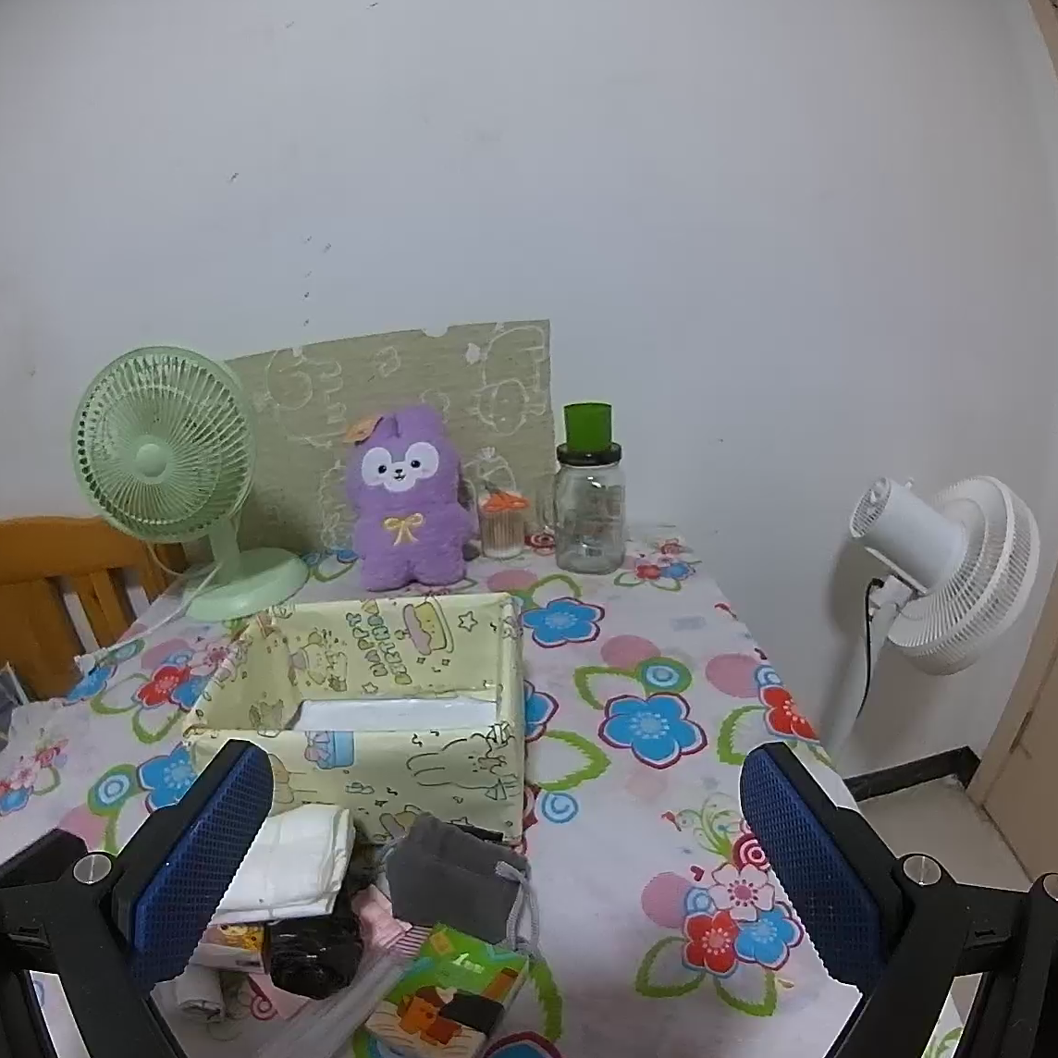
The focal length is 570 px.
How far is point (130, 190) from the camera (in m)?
0.515
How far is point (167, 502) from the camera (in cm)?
50.4
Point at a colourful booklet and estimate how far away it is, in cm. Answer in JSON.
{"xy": [449, 1001], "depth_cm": 20.8}
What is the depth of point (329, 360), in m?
0.656
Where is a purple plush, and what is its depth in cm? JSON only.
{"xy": [413, 529], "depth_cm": 61.9}
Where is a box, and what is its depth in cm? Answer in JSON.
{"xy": [377, 650], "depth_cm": 42.2}
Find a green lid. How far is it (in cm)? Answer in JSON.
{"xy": [588, 420], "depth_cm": 57.3}
